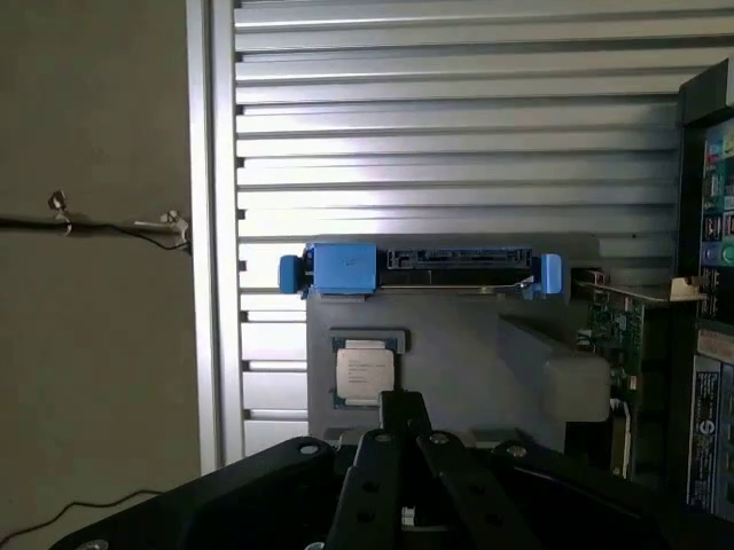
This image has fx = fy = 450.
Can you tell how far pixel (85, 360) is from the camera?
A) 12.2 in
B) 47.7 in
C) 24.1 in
B)
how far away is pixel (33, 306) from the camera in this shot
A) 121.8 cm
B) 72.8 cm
A)
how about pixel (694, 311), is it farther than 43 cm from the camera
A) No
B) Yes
A)
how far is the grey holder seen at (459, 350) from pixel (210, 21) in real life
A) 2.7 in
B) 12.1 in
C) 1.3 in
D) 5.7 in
B)
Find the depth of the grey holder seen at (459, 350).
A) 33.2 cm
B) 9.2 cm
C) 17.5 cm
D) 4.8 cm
A)
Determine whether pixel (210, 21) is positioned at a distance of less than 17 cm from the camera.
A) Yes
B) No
B)
